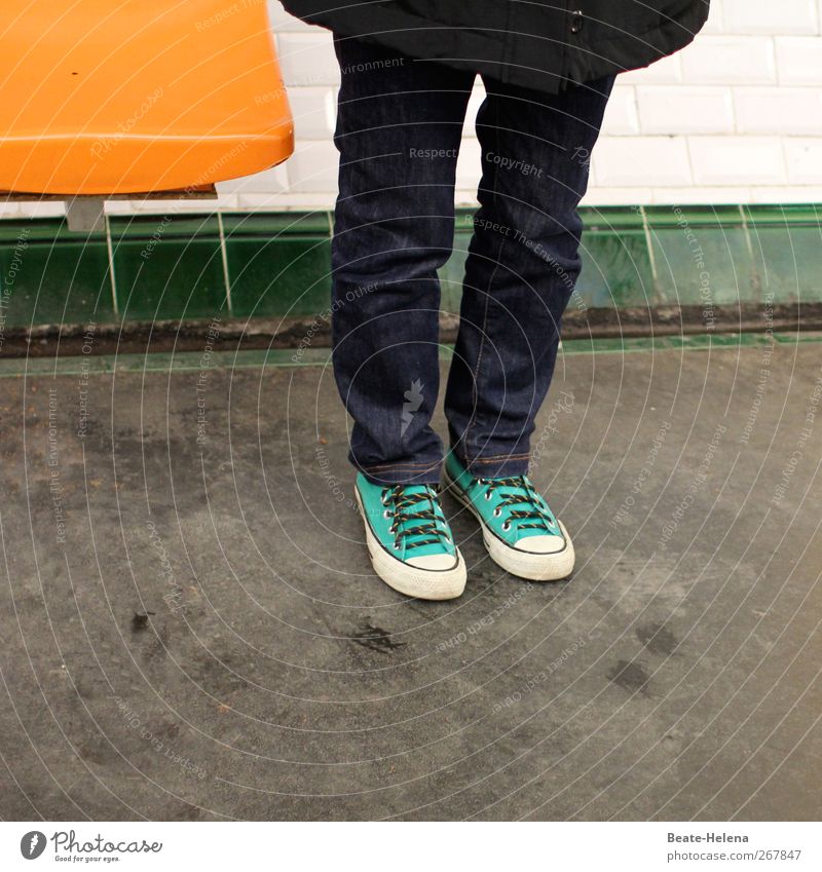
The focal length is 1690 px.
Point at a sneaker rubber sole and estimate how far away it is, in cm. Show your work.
Location: (517, 557)
Edge pixels: (443, 476), (566, 577)
Span in the image = √((566 - 443)² + (577 - 476)²) = 159 px
Real span ≈ 22.4 cm
Depth = focal length · real span / span in the image = 1690 · 22.4 / 159 = 238.1 cm
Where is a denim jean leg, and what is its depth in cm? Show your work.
Location: (394, 254)
Edge pixels: (387, 482), (397, 57)
Span in the image = √((397 - 387)² + (482 - 57)²) = 425 px
Real span ≈ 56.9 cm
Depth = focal length · real span / span in the image = 1690 · 56.9 / 425 = 226.3 cm
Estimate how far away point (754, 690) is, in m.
2.173
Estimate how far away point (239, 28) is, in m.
2.731
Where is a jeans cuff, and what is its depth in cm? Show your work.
Location: (403, 472)
Edge pixels: (357, 468), (440, 471)
Span in the image = √((440 - 357)² + (471 - 468)²) = 83 px
Real span ≈ 11.9 cm
Depth = focal length · real span / span in the image = 1690 · 11.9 / 83 = 242.3 cm
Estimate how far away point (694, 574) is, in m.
2.401
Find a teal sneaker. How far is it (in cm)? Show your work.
Location: (410, 540)
Edge pixels: (361, 472), (450, 599)
Span in the image = √((450 - 361)² + (599 - 472)²) = 155 px
Real span ≈ 21.7 cm
Depth = focal length · real span / span in the image = 1690 · 21.7 / 155 = 236.6 cm
